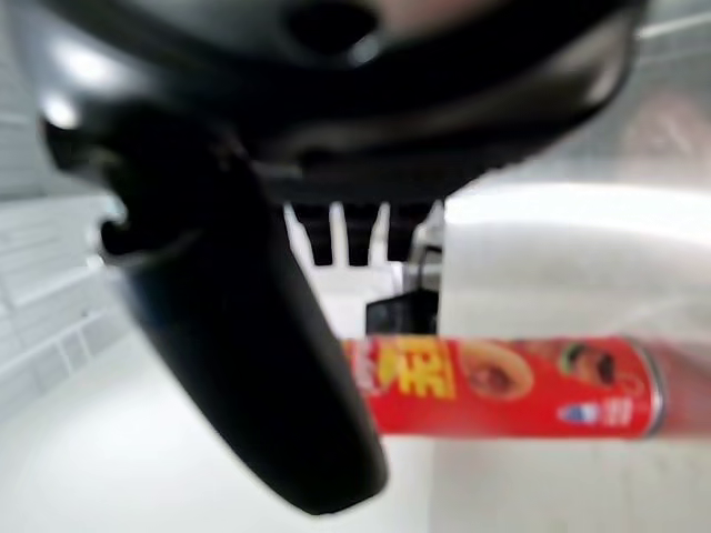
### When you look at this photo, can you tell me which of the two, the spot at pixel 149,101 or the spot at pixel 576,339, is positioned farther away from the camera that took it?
Looks like the spot at pixel 576,339.

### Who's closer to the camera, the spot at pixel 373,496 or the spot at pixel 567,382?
Closer: the spot at pixel 373,496

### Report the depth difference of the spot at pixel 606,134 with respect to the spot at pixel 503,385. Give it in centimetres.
by 9.0 centimeters

